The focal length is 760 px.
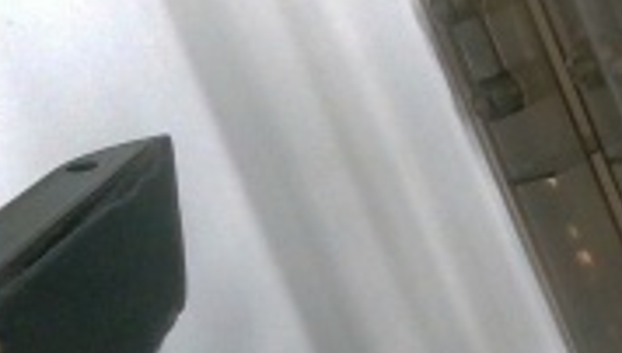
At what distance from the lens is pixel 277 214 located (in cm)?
17.2

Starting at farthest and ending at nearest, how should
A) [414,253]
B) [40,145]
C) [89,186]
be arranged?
1. [414,253]
2. [40,145]
3. [89,186]

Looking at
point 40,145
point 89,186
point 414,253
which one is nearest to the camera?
point 89,186

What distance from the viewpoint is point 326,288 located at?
17.4 cm

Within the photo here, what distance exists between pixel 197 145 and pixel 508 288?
86 mm

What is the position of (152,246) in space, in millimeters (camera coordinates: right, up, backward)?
(-17, -7, -89)

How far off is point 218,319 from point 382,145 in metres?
0.055

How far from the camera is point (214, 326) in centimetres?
16.3

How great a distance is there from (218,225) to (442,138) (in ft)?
0.200

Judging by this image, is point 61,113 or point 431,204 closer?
point 61,113

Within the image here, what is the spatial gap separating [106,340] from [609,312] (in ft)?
0.449

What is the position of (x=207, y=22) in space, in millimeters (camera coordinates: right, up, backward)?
(-21, 34, -171)

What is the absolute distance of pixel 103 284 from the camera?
80 mm

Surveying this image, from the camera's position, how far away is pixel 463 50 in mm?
189

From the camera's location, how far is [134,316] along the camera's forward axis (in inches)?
3.37

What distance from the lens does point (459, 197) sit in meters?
0.191

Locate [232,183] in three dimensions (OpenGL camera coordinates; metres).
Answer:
(-0.016, -0.001, -0.169)

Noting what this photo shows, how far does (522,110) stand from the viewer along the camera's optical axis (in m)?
0.179

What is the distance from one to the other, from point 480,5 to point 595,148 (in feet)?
0.146

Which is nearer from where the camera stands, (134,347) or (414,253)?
(134,347)

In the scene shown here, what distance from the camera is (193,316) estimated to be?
0.531ft

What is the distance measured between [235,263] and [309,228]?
0.71 inches
